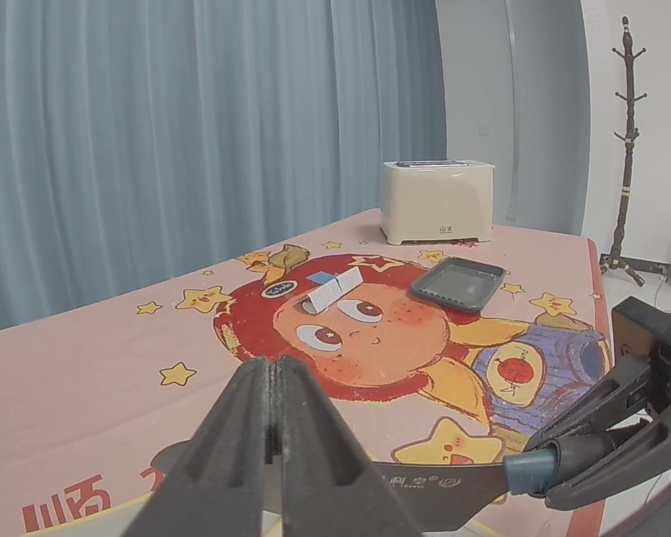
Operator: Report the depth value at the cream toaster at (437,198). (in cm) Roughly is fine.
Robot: 64 centimetres.
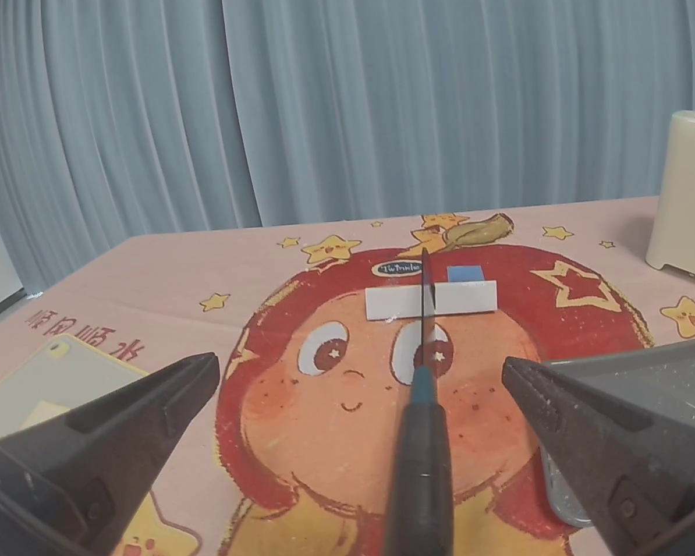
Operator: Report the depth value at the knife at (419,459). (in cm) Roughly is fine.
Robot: 11 centimetres.
